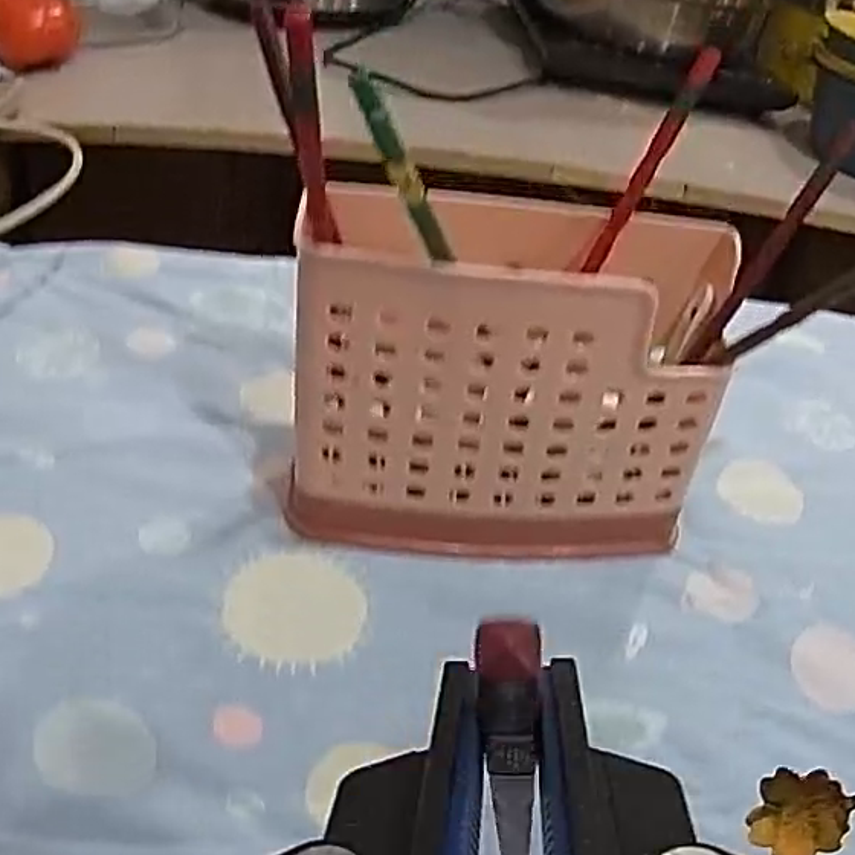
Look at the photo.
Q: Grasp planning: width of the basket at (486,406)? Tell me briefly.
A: Somewhere near 0.179 m.
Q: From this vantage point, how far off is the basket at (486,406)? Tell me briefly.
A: Close to 0.380 m.
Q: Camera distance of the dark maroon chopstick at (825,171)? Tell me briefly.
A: 0.391 m or so.
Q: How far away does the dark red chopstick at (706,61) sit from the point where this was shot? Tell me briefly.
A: Looks like 0.374 m.
